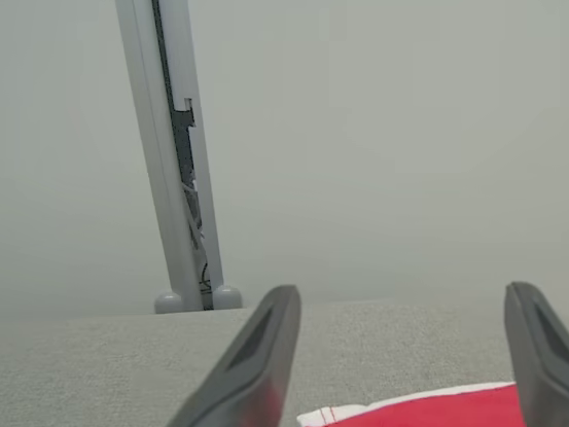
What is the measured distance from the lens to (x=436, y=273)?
77.1 cm

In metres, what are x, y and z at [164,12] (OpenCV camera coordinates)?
(-0.139, -0.236, 0.661)

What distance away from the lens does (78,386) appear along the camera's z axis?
0.363m

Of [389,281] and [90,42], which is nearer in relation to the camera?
[90,42]

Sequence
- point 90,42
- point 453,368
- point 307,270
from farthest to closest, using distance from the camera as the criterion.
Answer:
point 307,270
point 90,42
point 453,368

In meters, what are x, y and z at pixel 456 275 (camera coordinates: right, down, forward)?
(0.268, 0.097, 0.772)

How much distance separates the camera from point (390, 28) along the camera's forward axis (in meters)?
0.653

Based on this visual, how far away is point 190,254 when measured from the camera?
76.6cm

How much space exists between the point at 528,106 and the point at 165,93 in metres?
0.486

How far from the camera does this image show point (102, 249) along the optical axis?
0.757 meters

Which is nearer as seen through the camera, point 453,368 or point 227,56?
point 453,368

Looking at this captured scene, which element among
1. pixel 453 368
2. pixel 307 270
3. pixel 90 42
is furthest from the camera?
pixel 307 270

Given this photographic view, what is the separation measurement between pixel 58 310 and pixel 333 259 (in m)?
0.394

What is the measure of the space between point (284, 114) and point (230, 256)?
0.222 m

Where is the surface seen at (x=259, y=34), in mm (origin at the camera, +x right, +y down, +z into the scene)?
(-29, -220, 664)

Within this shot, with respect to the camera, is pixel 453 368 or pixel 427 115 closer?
pixel 453 368

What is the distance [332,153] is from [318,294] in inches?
8.70

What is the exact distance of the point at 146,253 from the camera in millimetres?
758

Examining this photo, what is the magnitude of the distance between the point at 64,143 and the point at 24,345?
1.128ft

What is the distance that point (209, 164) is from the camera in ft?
2.373

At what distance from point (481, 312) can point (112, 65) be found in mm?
518

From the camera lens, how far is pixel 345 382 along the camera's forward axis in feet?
1.113

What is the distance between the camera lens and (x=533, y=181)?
0.716 metres
